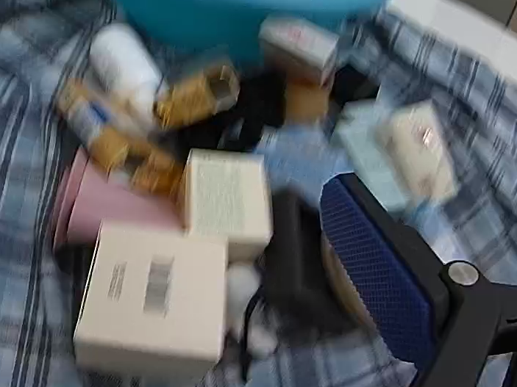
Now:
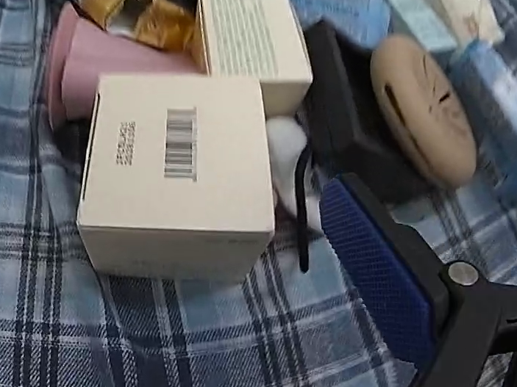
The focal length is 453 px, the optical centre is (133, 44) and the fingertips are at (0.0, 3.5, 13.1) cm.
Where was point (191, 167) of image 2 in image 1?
[163, 305]
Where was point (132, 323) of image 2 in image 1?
out of view
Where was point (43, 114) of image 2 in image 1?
[48, 237]
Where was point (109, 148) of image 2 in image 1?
[104, 283]
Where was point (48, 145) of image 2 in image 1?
[49, 263]
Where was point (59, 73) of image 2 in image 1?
[67, 212]
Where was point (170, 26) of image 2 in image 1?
[162, 175]
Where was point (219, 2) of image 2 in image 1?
[205, 165]
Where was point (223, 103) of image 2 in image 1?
[196, 257]
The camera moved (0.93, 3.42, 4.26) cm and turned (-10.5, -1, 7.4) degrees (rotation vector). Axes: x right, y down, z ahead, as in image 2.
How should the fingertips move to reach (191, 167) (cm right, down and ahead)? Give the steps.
In image 1: (163, 305)
Lens distortion: too large to triangulate
Estimated depth ≈ 13.4 cm
Right of the camera ≈ 1.7 cm
Down from the camera ≈ 3.8 cm
Offset = (right, down, depth) - fingertips = (1.7, 3.8, 13.4) - (0.0, 3.5, 13.1) = (1.7, 0.3, 0.3) cm
Would closing now pinch that exact spot? yes
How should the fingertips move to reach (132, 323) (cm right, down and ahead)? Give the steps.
In image 1: out of view, so can't triangulate
Estimated depth ≈ 14.6 cm
Right of the camera ≈ 0.0 cm
Down from the camera ≈ 10.4 cm
Offset = (right, down, depth) - fingertips = (0.0, 10.4, 14.6) - (0.0, 3.5, 13.1) = (0.0, 6.9, 1.5) cm
Would closing now pinch that exact spot? no
